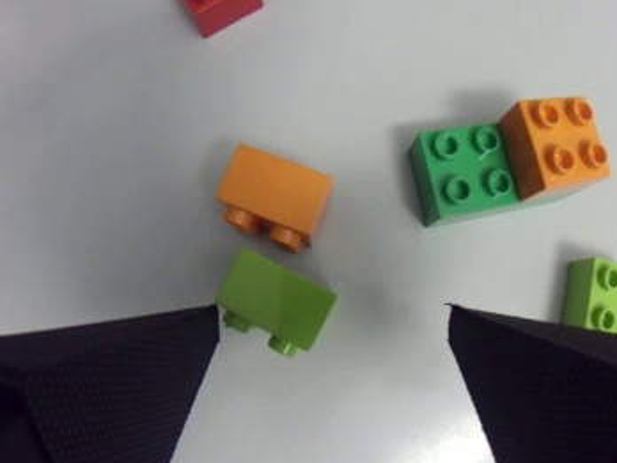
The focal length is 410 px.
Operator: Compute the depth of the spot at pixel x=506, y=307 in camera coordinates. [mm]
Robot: It's roughly 142 mm from the lens.
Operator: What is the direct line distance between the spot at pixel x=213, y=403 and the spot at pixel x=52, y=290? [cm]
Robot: The distance is about 8.4 cm.
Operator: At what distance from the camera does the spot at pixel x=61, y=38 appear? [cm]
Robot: Maybe 16.8 cm.
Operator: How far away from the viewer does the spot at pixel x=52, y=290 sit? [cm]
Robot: 14.8 cm or so.
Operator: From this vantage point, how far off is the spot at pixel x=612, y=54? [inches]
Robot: Maybe 6.3 in.
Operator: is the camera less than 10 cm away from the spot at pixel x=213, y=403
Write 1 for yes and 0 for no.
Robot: 0
